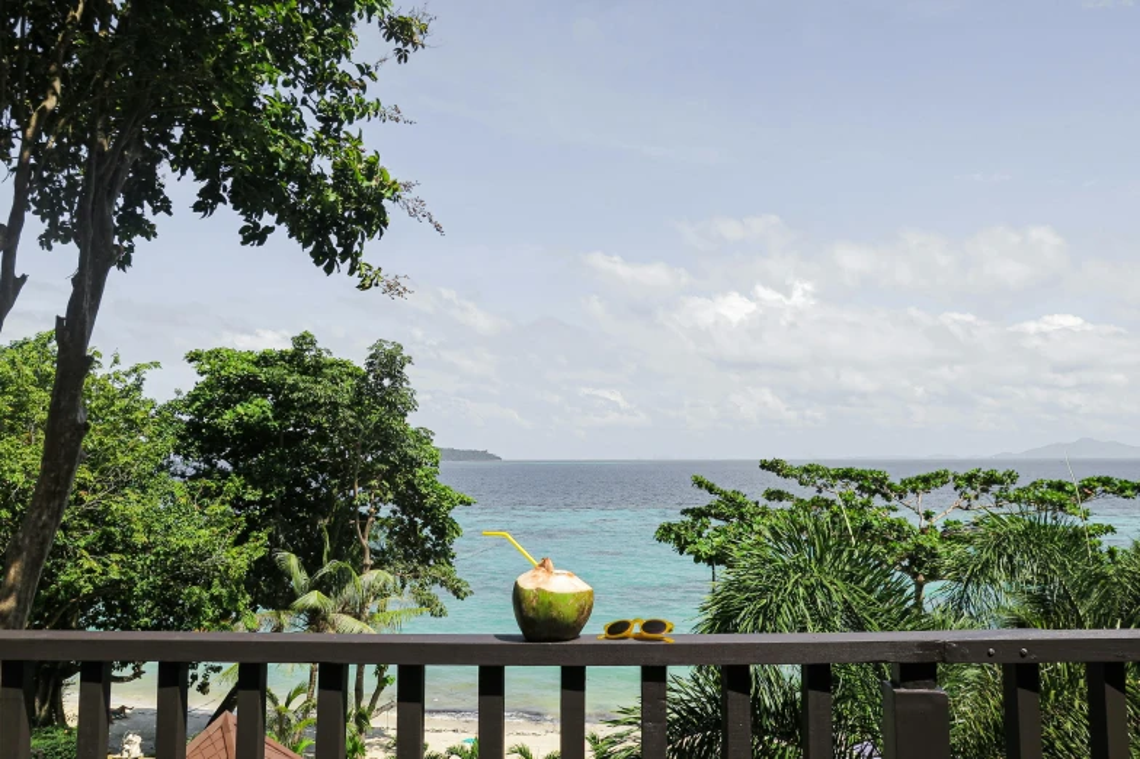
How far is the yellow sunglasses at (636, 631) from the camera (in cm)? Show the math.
Edges: (603, 627), (672, 630)
True size ≈ 11.2 cm
Apparent size = √((672 − 603)² + (630 − 627)²) = 69 px
Focal length ≈ 840 px
Depth = focal length × true size ÷ apparent size = 840 × 11.2 ÷ 69 = 136.3 cm
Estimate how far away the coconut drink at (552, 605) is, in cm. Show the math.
Edges: (548, 558), (548, 642)
True size ≈ 13.5 cm
Apparent size = 642 − 558 = 84 px
Depth = focal length × true size ÷ apparent size = 840 × 13.5 ÷ 84 = 135.0 cm
